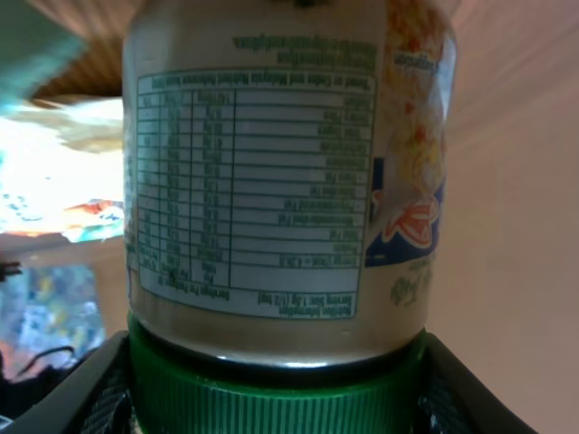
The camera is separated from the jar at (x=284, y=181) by 2.5 in.
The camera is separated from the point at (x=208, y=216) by 2.6 in.
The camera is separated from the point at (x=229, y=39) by 2.4 in.
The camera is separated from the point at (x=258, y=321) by 2.6 in.
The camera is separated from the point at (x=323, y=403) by 2.7 in.
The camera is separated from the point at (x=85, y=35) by 4.4 in.
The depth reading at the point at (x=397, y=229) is 2.8 in.
